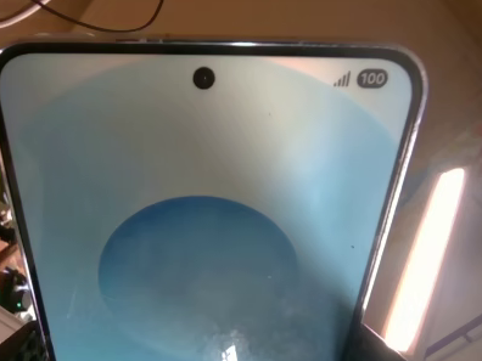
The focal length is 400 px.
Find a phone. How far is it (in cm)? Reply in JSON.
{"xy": [206, 157], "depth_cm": 6.8}
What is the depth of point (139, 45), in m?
0.061
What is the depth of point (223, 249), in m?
0.077
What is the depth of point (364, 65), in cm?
6.1
